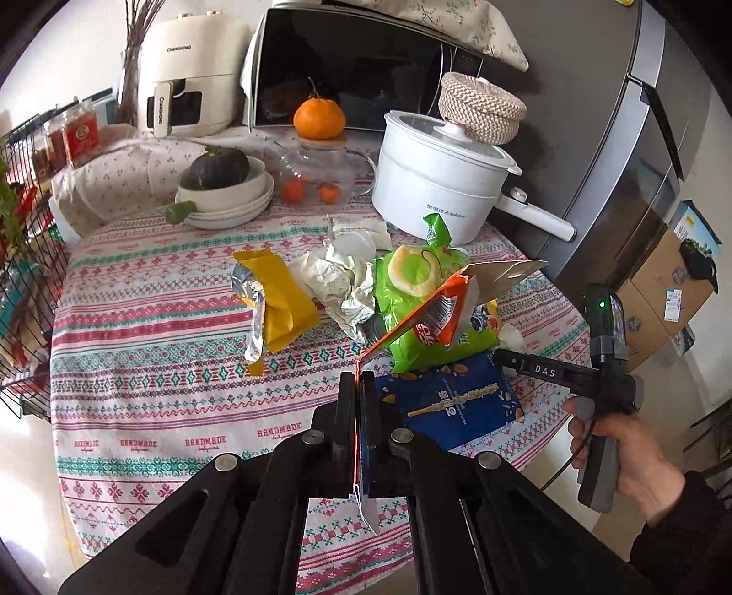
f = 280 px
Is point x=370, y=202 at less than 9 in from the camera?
No
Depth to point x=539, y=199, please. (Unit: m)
Approximately 0.532 m
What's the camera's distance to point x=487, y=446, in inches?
Approximately 9.8 in
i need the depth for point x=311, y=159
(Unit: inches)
Approximately 16.0 in
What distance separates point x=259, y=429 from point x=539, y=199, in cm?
Approximately 70.9 cm
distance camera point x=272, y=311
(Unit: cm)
Approximately 25.4 cm
